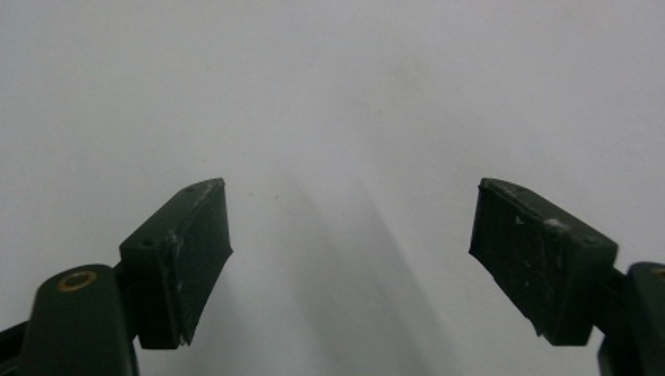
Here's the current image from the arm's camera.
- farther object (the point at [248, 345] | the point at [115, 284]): The point at [248, 345]
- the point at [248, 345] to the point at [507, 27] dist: 0.21m
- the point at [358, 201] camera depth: 0.14m
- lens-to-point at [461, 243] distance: 0.14m
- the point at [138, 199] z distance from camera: 0.13m
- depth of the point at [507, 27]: 0.19m
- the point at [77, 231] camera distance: 0.13m
